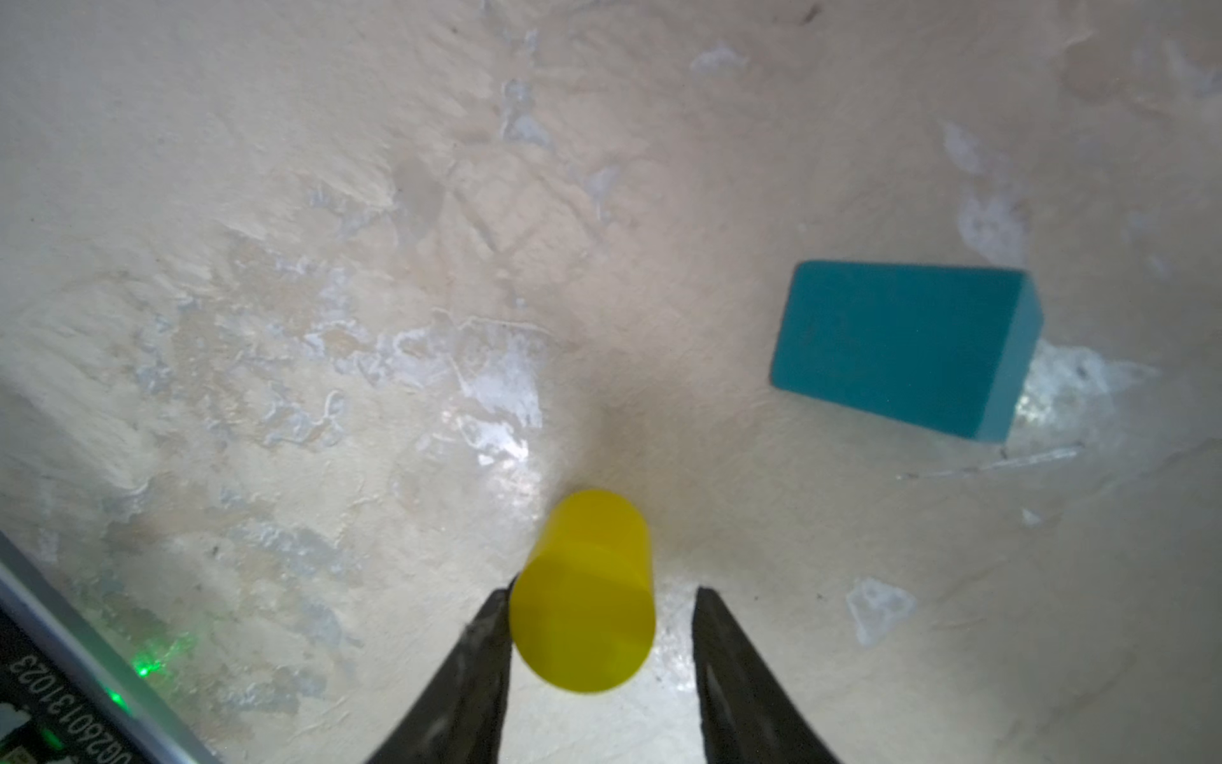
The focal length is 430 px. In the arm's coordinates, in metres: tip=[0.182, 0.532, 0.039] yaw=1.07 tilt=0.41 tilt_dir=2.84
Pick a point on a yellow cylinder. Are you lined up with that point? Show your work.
Yellow cylinder: at (583, 590)
Going straight down, the gripper lands at: (599, 622)
Gap right in the image ≈ -0.002 m
Gap up in the image ≈ 0.012 m
Image right, in the arm's axes = (cos(yaw), sin(yaw)) = (cos(1.07), sin(1.07)) = (0.480, 0.877)
Image up, in the arm's axes = (-sin(yaw), cos(yaw)) = (-0.877, 0.480)
Move = gap right · image right + gap up · image up = -0.002 · (0.480, 0.877) + 0.012 · (-0.877, 0.480) = (-0.011, 0.004) m
New position = tip + move = (0.182, 0.532) + (-0.011, 0.004) = (0.171, 0.536) m
Distance to move = √((-0.011)² + 0.004²) = 0.012 m
Lined up (within 0.02 m)? 0.012 < 0.02, so yes
